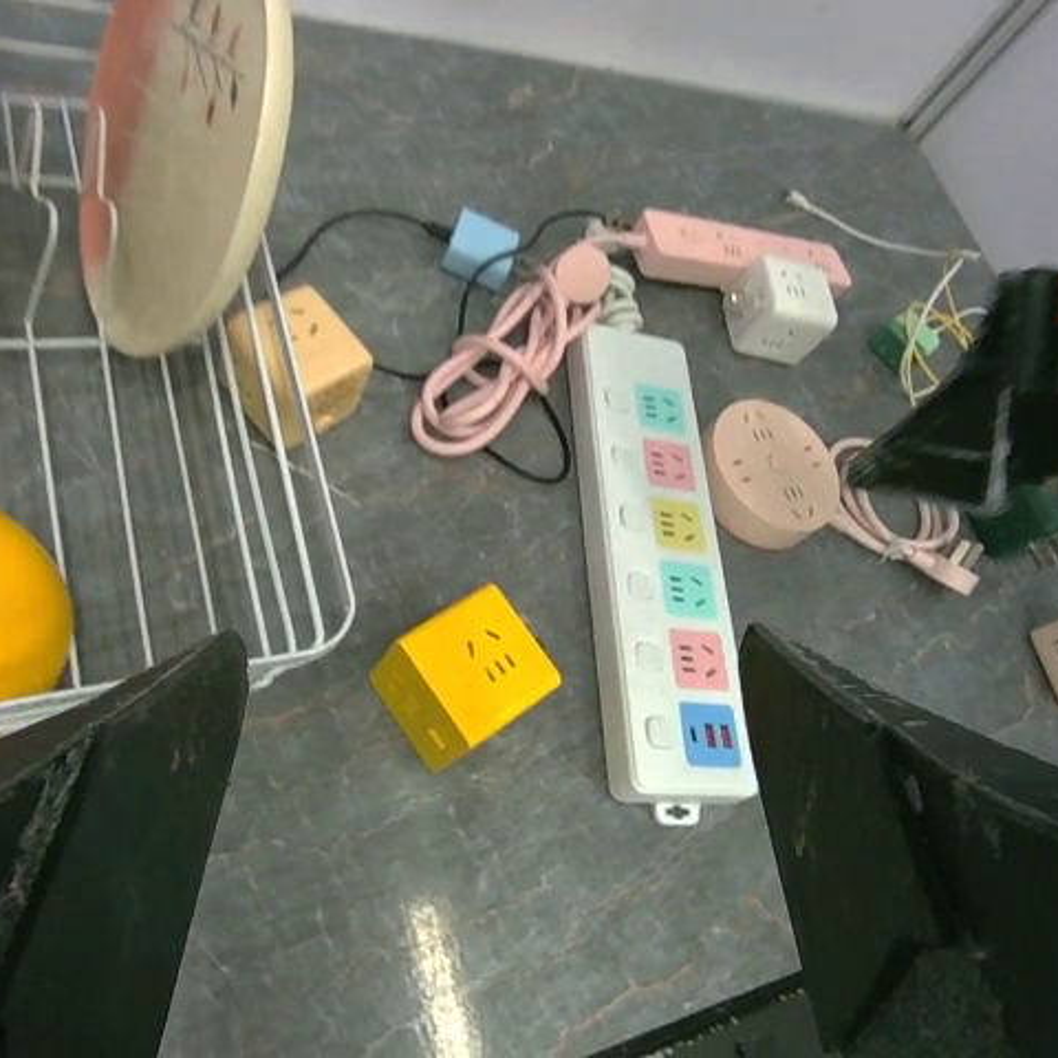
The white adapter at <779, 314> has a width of 3.2 in.
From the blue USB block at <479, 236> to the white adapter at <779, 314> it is 8.6 in.
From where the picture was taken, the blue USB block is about 22.3 in away.
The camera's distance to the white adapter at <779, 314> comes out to 24.0 in.
